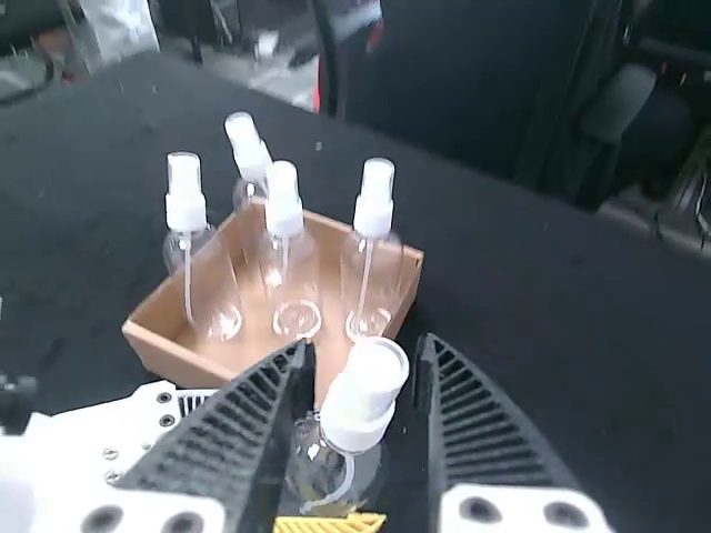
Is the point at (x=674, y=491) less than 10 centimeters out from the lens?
no
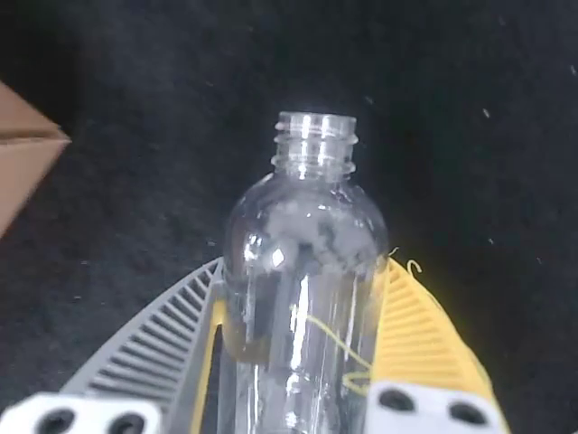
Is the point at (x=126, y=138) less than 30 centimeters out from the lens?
yes
